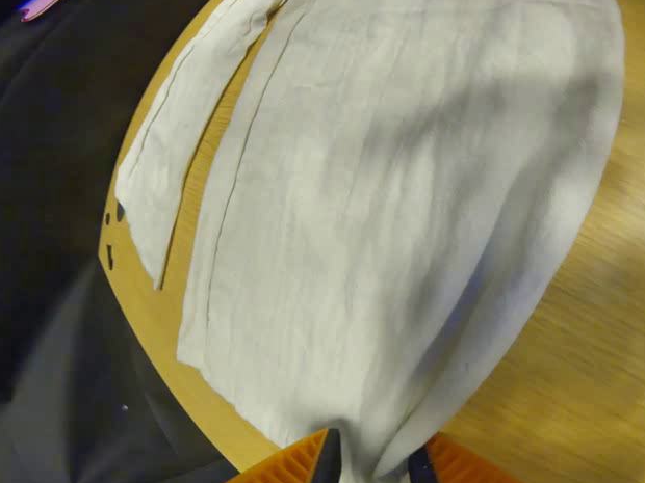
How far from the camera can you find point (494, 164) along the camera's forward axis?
0.101 metres

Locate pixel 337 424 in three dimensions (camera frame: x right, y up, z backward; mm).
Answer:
(4, -99, -138)

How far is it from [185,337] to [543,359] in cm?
25.9

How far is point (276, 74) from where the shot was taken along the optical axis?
7.90 inches

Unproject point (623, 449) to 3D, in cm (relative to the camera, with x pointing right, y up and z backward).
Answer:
(10.3, -7.9, -5.6)

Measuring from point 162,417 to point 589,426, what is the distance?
686 mm

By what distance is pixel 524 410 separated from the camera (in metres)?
0.087

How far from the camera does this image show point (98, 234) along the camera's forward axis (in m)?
0.543

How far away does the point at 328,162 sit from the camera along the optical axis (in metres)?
0.158

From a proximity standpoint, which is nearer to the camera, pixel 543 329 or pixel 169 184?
pixel 543 329

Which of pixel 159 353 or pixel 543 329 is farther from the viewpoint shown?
pixel 159 353

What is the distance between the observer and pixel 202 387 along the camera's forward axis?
0.792 feet

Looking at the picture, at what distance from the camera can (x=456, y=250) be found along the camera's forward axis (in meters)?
0.109

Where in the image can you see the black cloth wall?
[24,217]

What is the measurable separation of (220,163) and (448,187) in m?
0.173

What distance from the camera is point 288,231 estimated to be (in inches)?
6.76

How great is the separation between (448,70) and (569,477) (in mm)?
194

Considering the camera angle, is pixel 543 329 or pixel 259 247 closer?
pixel 543 329
